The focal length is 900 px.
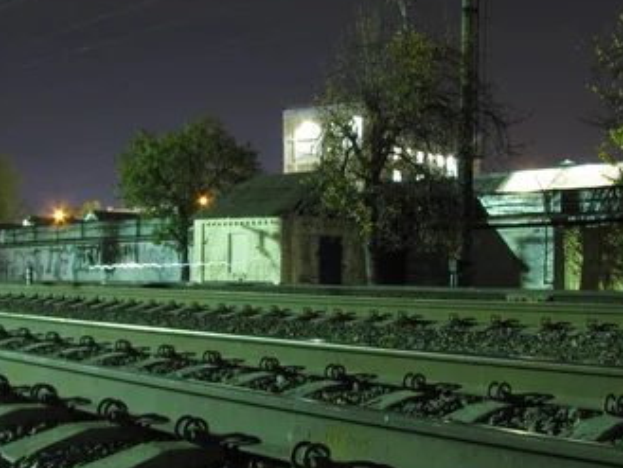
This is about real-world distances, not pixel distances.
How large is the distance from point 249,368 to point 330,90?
1975 centimetres

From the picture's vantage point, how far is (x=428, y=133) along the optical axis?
25.7 m

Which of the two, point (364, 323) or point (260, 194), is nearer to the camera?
point (364, 323)

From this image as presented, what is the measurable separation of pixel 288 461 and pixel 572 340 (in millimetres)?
5488

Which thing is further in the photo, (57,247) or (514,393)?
(57,247)

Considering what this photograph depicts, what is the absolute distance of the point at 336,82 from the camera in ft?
87.5

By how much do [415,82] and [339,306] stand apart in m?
14.6

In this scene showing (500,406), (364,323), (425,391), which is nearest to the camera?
(500,406)

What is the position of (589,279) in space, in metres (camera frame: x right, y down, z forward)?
(7.88, 1.30, 25.78)

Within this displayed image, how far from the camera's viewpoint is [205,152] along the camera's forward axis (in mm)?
41609

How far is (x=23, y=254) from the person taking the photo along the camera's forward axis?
42.7m

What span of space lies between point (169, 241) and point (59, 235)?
7.51 meters

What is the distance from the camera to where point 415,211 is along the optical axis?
25.8 meters

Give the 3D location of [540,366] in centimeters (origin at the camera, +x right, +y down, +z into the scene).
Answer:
(151, 88, 597)

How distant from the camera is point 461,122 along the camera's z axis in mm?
24849

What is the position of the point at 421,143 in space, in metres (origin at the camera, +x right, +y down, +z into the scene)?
(3.11, -2.57, 25.88)

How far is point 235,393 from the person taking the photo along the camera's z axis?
4757 millimetres

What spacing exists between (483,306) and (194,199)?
102 ft

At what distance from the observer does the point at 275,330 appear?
10871 mm

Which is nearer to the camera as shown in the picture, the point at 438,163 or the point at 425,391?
the point at 425,391

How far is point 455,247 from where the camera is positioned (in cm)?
2575

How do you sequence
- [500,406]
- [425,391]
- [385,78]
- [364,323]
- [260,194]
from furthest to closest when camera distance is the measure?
[260,194] → [385,78] → [364,323] → [425,391] → [500,406]

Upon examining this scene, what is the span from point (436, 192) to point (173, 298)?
12.5 meters
